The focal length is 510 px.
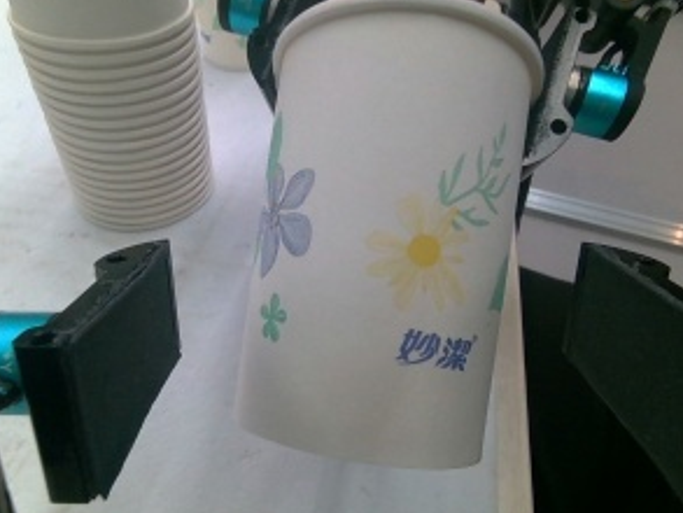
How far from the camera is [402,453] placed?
3.66 inches

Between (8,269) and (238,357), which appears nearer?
(238,357)

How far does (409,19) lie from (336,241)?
4.3cm

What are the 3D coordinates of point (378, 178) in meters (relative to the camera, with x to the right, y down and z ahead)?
(0.007, -0.014, 0.094)

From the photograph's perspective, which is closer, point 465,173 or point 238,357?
point 465,173

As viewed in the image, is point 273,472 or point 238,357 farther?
point 238,357

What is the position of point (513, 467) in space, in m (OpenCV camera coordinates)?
(0.063, 0.077, 0.185)

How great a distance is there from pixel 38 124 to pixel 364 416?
0.306m

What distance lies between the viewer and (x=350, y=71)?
0.096 m

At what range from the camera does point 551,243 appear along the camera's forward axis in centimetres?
106.1

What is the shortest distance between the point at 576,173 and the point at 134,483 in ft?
4.194

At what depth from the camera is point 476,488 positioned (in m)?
0.178

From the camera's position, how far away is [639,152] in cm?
132.6

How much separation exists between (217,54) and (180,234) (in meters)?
0.171

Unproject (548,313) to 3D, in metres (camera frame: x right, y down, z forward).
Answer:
(0.140, 0.039, 0.345)

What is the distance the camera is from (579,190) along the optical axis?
1198 mm

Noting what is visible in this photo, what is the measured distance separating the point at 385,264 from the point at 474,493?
123 mm

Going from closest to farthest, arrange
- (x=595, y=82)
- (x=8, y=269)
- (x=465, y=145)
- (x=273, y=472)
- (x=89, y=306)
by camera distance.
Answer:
(x=89, y=306)
(x=465, y=145)
(x=595, y=82)
(x=273, y=472)
(x=8, y=269)

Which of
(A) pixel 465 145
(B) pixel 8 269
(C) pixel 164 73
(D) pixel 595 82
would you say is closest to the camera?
(A) pixel 465 145

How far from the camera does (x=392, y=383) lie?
0.093m

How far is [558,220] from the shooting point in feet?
3.661

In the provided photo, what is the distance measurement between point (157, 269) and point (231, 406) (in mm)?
113

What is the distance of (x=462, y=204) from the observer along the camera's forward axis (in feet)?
0.314
